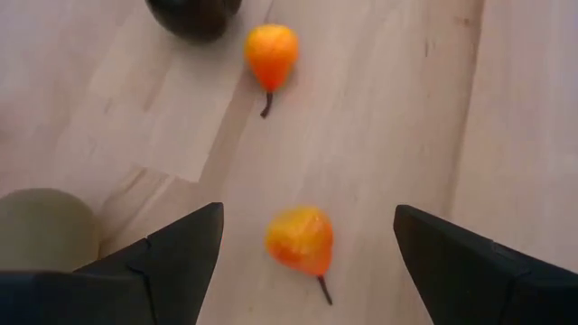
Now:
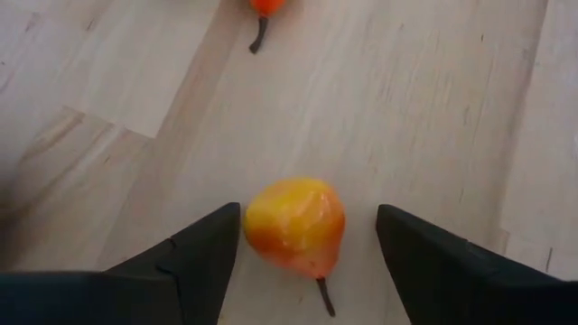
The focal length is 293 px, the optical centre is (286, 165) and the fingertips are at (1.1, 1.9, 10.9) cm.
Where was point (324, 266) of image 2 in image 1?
[322, 268]
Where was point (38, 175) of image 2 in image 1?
[118, 214]
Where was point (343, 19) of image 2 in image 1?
[327, 89]
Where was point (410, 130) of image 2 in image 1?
[381, 165]
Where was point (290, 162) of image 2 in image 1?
[295, 195]
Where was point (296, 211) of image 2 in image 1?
[299, 229]
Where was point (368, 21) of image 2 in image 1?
[345, 88]
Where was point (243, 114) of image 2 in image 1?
[259, 162]
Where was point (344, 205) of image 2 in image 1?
[333, 224]
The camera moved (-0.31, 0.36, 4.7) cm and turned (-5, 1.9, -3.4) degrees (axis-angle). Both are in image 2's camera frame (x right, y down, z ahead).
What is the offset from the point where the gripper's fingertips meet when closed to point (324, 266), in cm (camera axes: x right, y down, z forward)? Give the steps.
Same point in image 1: (322, 268)
Lens distortion: small
Corrected for the turn = (322, 268) rotated by (5, -1.9, 3.4) degrees = (306, 241)
Parallax in y = 241 - 266 = -25 px
Pixels from centre = 241 - 165 = 76 px
Depth = (focal length × move down - pixels from centre × move ahead) / parallax = (293 × 0.36 - 76 × 4.7) / (-25) = (105.48 - 357.2) / (-25) = -251.72 / (-25) = 10.1 cm
Right of the camera = (x - centre x) × depth / focal length = (324 - 286) × 10.1 / 293 = 1.3 cm
Down from the camera = (y - centre y) × depth / focal length = (266 - 165) × 10.1 / 293 = 3.5 cm
From the fingertips = (right, down, depth) - fingertips = (1.3, 3.5, 10.1) - (1.1, 1.9, 10.9) = (0.2, 1.6, -0.8) cm
Would closing now pinch that exact spot? maybe
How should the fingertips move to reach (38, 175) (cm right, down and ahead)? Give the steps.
Same point in image 1: (118, 214)
Lens distortion: small
Corrected for the turn = (118, 214) rotated by (5, -1.9, 3.4) degrees = (105, 178)
Parallax in x = 105 - 38 = 67 px
Pixels from centre = 105 - 286 = -181 px
Depth = (focal length × move right - pixels from centre × move ahead) / parallax = (293 × (-0.31) - (-181) × 4.7) / 67 = (-90.83 - (-850.7)) / 67 = 759.87 / 67 = 11.3 cm
Right of the camera = (x - centre x) × depth / focal length = (38 - 286) × 11.3 / 293 = -9.6 cm
Down from the camera = (y - centre y) × depth / focal length = (175 - 165) × 11.3 / 293 = 0.4 cm
From the fingertips = (right, down, depth) - fingertips = (-9.6, 0.4, 11.3) - (1.1, 1.9, 10.9) = (-10.7, -1.5, 0.4) cm
Would closing now pinch that exact spot? no
